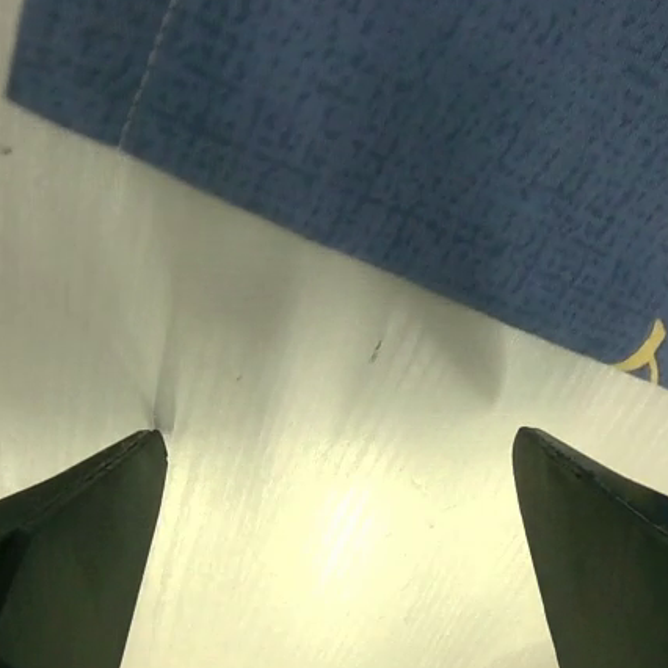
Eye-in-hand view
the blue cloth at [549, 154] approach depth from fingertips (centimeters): 2.8
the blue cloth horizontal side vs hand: right
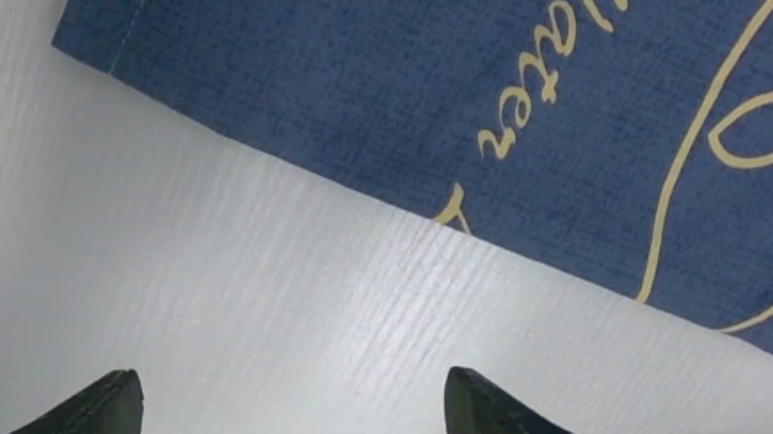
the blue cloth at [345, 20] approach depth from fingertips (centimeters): 12.4
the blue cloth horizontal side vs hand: right
